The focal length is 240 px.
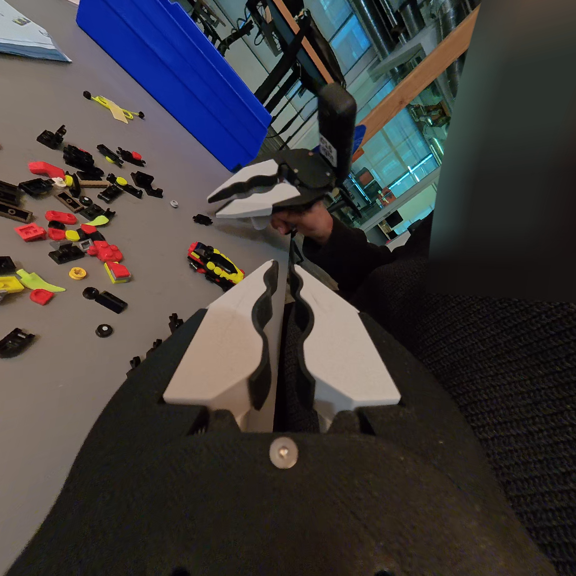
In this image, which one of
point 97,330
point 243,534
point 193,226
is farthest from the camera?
point 193,226

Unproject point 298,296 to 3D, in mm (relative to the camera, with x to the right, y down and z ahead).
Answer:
(4, 4, 104)

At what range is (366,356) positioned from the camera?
3.01 inches

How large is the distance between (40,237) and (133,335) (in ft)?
0.265

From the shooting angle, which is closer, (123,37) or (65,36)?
(65,36)

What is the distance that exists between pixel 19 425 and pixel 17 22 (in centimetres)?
37.4

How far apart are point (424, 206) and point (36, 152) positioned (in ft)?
17.551

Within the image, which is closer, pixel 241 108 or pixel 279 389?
pixel 279 389

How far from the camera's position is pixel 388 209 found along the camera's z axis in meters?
3.929

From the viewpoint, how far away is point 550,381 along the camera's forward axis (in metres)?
0.144

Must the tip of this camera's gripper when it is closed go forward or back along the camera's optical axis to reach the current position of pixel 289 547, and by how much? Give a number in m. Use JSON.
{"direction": "back", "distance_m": 0.114}

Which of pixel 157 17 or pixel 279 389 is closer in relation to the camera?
pixel 279 389

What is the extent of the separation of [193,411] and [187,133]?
0.477 m

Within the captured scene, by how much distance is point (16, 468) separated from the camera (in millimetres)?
96

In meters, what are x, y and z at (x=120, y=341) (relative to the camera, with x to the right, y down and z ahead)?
(-0.104, 0.034, 0.151)

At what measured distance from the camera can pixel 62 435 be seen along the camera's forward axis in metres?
0.110

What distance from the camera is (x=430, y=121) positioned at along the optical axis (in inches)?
180.98

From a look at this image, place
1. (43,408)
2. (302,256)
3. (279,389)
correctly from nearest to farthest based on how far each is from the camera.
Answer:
(43,408) → (279,389) → (302,256)

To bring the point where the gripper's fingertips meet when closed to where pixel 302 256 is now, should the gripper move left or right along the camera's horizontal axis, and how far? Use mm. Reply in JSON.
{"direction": "right", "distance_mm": 136}

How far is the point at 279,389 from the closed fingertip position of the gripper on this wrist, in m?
0.143

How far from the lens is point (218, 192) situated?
0.275m

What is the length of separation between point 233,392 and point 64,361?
118 millimetres

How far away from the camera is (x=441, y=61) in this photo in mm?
2140

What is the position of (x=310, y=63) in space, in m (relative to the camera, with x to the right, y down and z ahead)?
(0.126, -1.251, 1.345)

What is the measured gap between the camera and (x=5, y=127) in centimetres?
17.2

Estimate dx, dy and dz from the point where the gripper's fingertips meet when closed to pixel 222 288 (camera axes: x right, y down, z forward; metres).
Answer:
(-0.068, 0.015, 0.098)

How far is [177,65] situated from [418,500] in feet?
1.681
